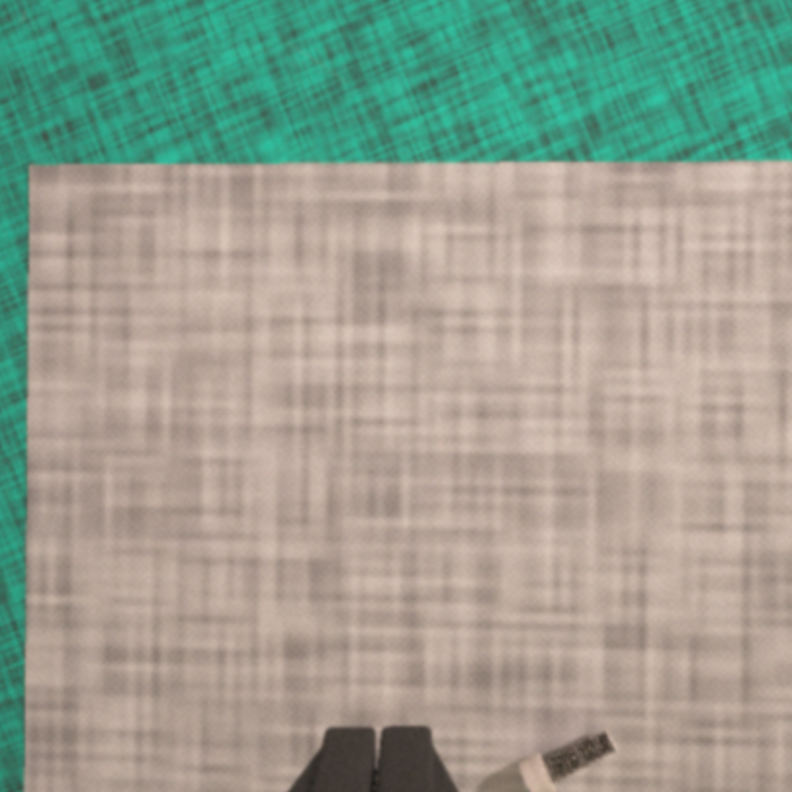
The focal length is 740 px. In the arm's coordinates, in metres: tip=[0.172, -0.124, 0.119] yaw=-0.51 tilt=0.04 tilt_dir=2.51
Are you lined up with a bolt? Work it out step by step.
Bolt: pixel (562, 765)
Spot straight below the gripper: (391, 677)
Error right in the picture ~ 0.041 m
Error up in the picture ~ -0.018 m
Picture right, in the arm's axes = (cos(yaw), sin(yaw)) = (cos(-0.51), sin(-0.51)) = (0.873, -0.488)
Picture up, in the arm's axes = (-sin(yaw), cos(yaw)) = (0.488, 0.873)
Move = error right * picture right + error up * picture up = 0.041 * (0.873, -0.488) + (-0.018) * (0.488, 0.873) = (0.027, -0.036) m
Target = tip + move = (0.172, -0.124) + (0.027, -0.036) = (0.199, -0.160) m
Distance to move = sqrt(0.027**2 + (-0.036)**2) = 0.045 m
Lined up (within 0.02 m)? 0.045 >= 0.02, so no
